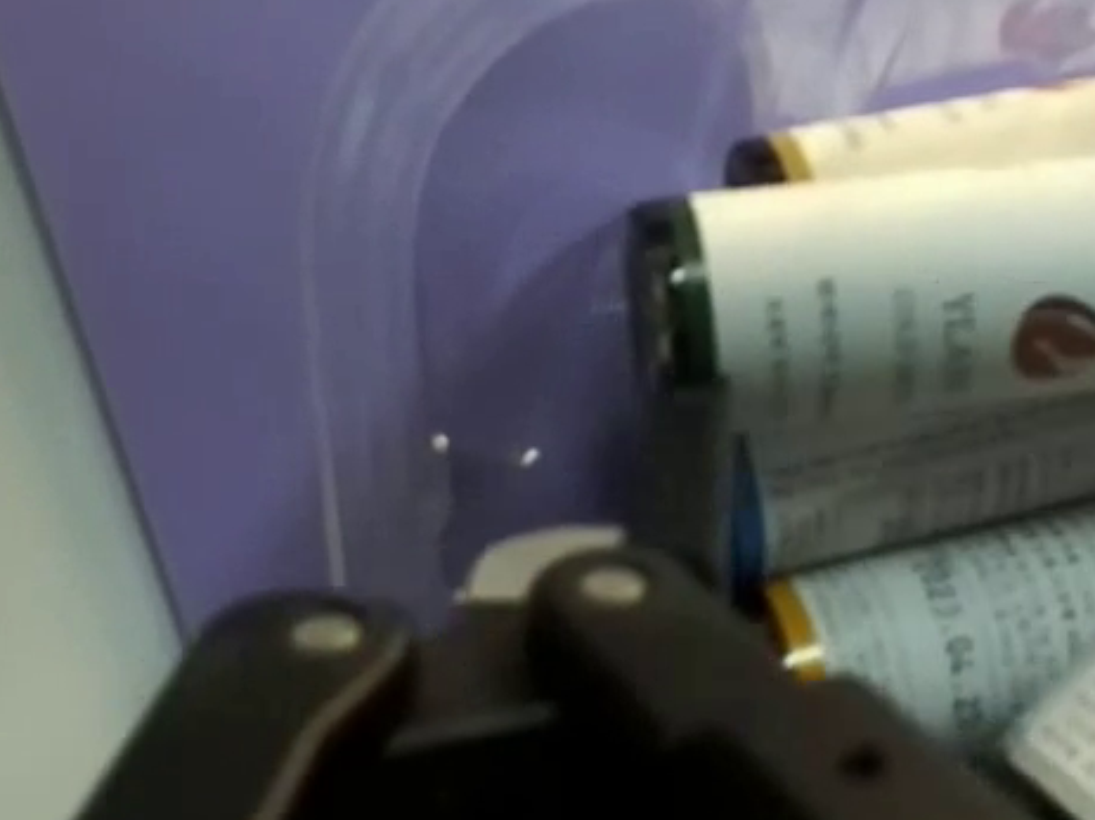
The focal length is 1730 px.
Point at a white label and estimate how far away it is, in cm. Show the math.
Position in the image: (940, 291)
Endpoints: (949, 172), (971, 405)
Apparent size = sqrt((971 - 949)^2 + (405 - 172)^2) = 234 px
Real size: about 2.2 cm
Depth = focal length * real size / apparent size = 1730 * 2.2 / 234 = 16.3 cm
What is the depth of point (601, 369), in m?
0.198
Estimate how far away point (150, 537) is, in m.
0.187
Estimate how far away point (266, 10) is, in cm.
19.9
